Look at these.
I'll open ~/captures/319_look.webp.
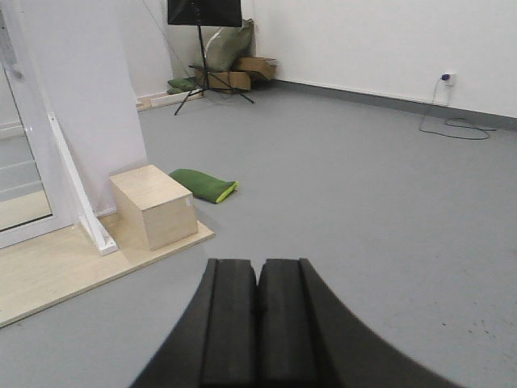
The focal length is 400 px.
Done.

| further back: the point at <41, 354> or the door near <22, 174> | The door near <22, 174>. |
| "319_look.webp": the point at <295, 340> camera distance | 10 cm. |
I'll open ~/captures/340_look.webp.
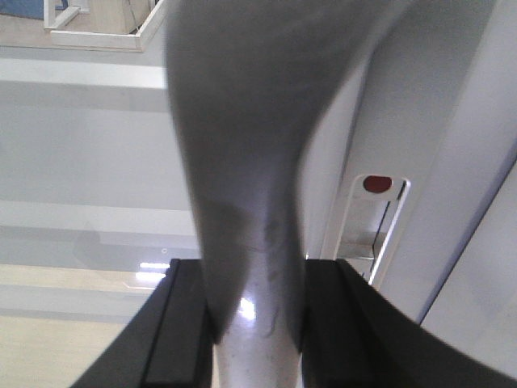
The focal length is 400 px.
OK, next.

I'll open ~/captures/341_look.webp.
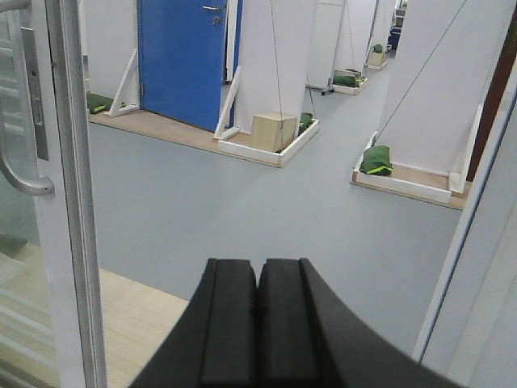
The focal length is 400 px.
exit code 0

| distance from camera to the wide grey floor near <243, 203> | 233 cm. |
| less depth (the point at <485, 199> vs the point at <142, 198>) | The point at <485, 199>. |
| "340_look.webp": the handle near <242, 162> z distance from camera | 6 cm. |
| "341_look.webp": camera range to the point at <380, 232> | 219 cm. |
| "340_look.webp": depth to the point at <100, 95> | 17 cm. |
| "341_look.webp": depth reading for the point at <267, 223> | 216 cm. |
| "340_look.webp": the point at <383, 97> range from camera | 16 cm. |
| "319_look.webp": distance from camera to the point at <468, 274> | 149 cm. |
